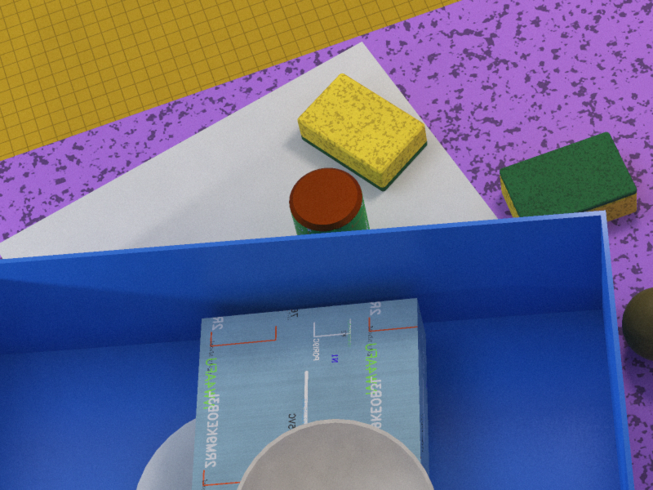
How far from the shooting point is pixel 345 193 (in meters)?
1.786

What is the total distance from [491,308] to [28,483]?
1.472 feet

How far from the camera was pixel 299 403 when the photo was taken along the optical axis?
5.651ft

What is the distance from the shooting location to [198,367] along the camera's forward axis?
1.853m

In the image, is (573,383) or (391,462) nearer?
(391,462)

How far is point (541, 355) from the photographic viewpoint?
181.4 centimetres

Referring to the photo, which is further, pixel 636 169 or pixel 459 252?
pixel 636 169

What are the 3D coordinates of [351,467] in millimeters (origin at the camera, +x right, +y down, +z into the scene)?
(20, 179, 1616)

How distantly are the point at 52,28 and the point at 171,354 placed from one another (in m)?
1.157

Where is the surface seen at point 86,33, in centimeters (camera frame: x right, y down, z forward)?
(-34.6, -30.6, 290.1)

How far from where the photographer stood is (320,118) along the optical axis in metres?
1.935

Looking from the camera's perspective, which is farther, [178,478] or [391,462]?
[178,478]

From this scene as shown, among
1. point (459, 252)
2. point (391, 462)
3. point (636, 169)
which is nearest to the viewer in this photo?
point (391, 462)

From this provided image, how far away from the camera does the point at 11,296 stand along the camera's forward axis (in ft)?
5.873

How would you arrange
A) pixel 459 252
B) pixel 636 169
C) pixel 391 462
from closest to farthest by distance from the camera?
pixel 391 462, pixel 459 252, pixel 636 169

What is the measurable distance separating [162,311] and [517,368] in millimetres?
326

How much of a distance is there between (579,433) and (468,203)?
0.858 feet

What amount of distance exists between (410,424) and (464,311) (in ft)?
0.572

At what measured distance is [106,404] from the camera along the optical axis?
184.6 cm

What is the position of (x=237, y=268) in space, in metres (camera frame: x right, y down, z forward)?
(-0.078, 0.020, 1.753)

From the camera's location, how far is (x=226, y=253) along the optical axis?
1731 millimetres

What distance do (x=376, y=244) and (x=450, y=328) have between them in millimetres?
157

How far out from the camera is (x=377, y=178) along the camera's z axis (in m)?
1.909
